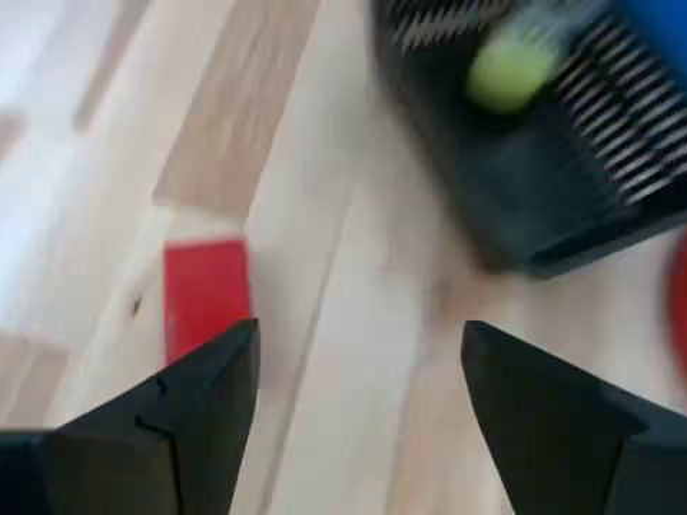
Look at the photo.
Question: Find the distance between pixel (473, 176) and the camera.
(1) 5 in (2) 9 in
Answer: (2)

Question: Based on this photo, what's the distance between pixel (473, 176) and pixel (349, 411)?
(1) 8 in (2) 5 in
Answer: (2)

Question: camera to pixel (106, 389) distance pls
(1) 7 in (2) 22 in (3) 13 in
Answer: (1)

Question: Guess how far pixel (317, 409) is from the lens.
(1) 8 in (2) 4 in
Answer: (1)

Question: Estimate the distance between the camera and pixel (361, 461).
(1) 4 in (2) 7 in
Answer: (2)

Question: Give me the depth of pixel (613, 226).
(1) 17 in (2) 33 in (3) 9 in
Answer: (3)

Question: From where this photo was taken, how far away is pixel (135, 283)?
(1) 5 in (2) 8 in
Answer: (2)

Question: What is the distance between pixel (106, 389) and pixel (135, 283), measured point to point?
(1) 5 in (2) 2 in (3) 3 in (4) 9 in
Answer: (2)

